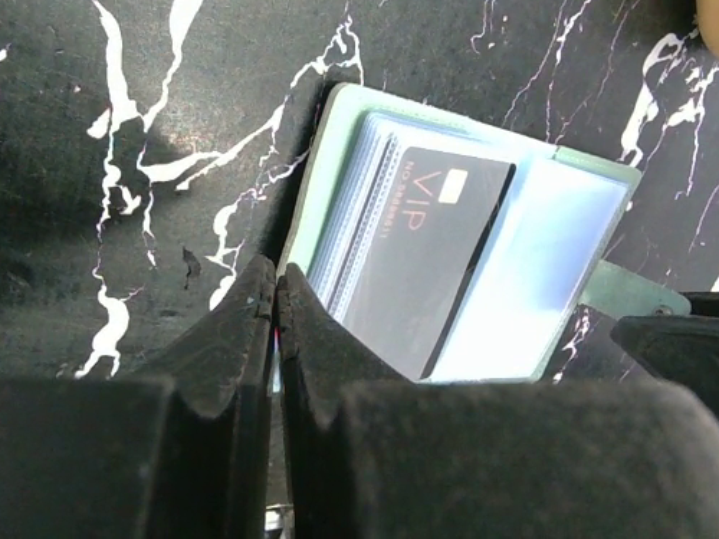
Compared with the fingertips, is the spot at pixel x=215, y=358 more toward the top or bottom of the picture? Bottom.
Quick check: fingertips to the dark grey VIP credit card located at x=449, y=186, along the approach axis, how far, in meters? 0.04 m.
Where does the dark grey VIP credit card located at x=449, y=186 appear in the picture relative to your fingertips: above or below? Above.
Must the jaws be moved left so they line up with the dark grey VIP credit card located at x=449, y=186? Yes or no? No.
